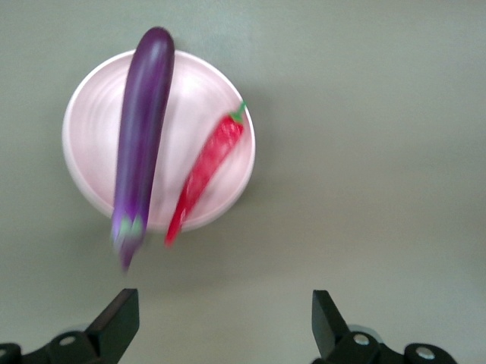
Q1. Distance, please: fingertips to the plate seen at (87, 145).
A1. 0.24 meters

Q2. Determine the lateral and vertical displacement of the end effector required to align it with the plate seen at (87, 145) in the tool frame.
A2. 0.16 meters to the left; 0.09 meters up

